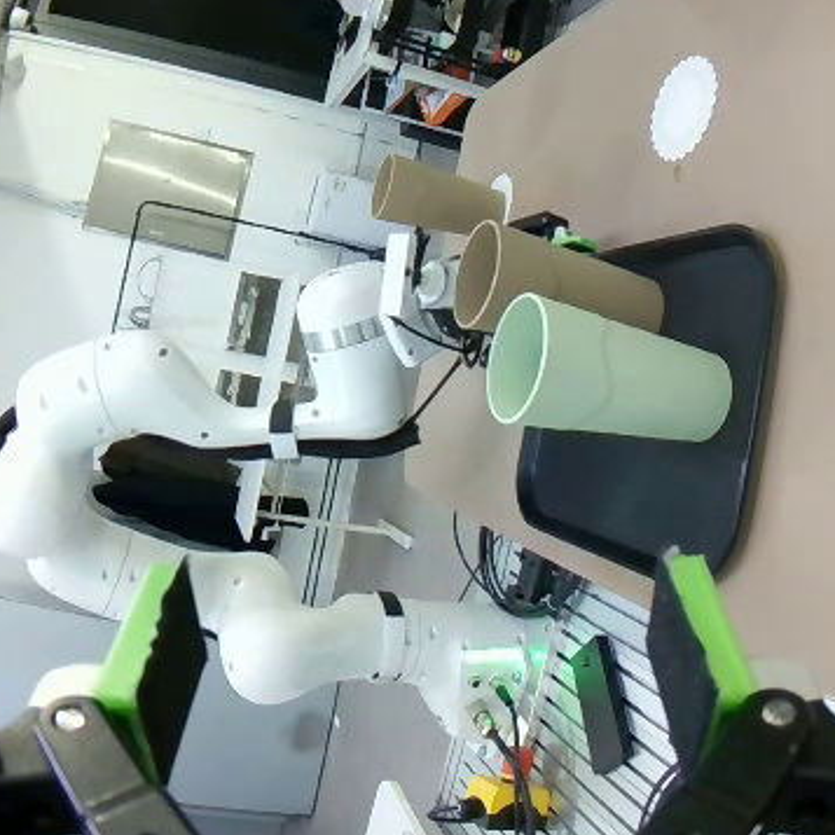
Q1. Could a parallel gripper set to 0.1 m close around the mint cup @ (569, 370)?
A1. yes

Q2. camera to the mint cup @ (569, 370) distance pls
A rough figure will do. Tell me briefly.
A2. Looks like 0.51 m.

